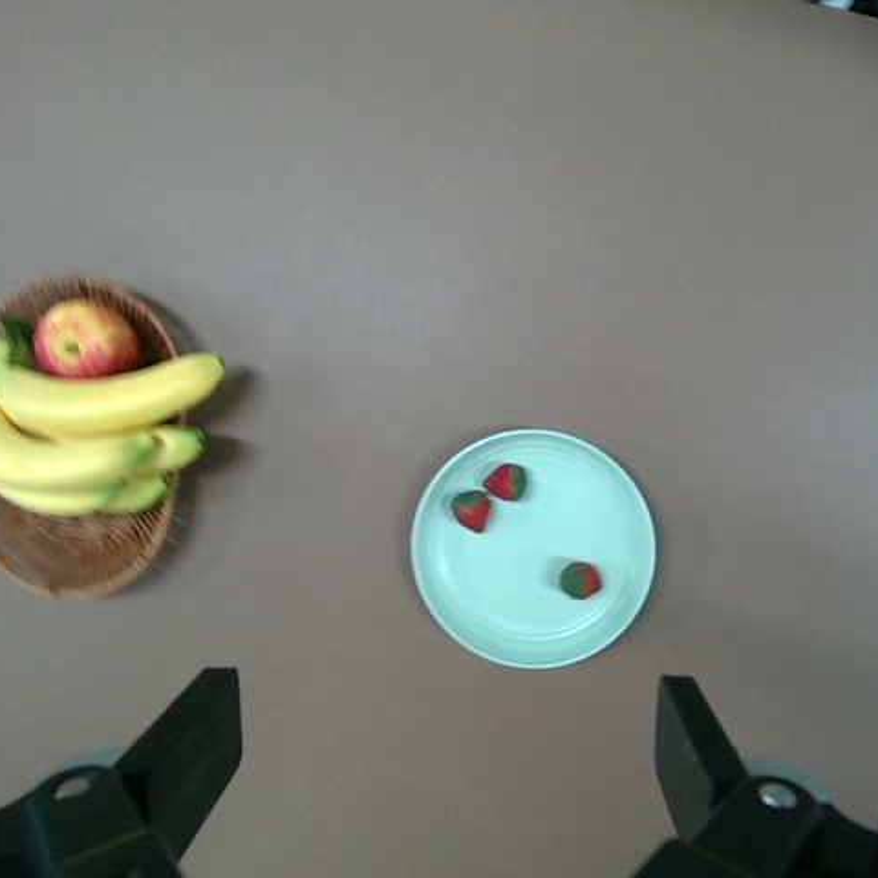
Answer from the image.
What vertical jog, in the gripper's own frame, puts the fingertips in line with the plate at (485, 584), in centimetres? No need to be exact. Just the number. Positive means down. 9
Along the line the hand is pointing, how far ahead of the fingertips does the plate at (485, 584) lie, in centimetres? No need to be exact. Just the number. 43
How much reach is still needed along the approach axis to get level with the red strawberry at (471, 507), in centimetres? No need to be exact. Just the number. 42
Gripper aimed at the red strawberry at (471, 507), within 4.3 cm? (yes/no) yes
